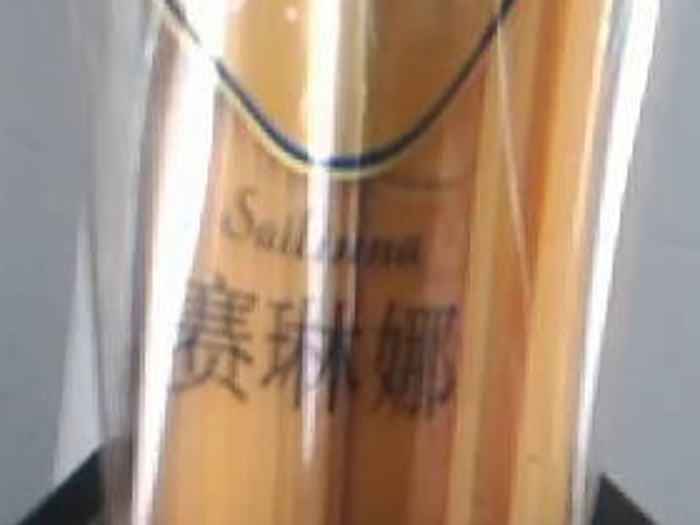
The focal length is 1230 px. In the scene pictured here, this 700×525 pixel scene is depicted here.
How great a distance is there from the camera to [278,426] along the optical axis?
0.336 ft

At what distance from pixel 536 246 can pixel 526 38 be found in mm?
16

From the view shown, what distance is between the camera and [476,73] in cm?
9.9

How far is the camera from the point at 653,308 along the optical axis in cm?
70.6

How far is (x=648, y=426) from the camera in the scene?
2.358ft

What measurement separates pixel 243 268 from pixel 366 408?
0.016 meters

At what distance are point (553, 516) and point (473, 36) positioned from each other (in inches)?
1.51

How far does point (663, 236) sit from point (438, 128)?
0.618m

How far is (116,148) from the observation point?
99 millimetres

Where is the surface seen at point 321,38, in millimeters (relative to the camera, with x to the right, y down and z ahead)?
(-2, -18, 101)

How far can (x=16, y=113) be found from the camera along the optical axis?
3.500 feet

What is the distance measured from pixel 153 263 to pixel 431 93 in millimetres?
26

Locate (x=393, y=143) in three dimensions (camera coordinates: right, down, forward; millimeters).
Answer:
(4, -10, 102)

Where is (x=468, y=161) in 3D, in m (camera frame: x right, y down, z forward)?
(0.010, -0.008, 0.099)

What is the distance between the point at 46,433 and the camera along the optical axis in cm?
110.2

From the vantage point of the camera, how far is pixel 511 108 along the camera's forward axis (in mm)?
98

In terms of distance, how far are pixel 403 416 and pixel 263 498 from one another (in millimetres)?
13

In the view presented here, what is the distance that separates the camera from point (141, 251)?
9.8cm
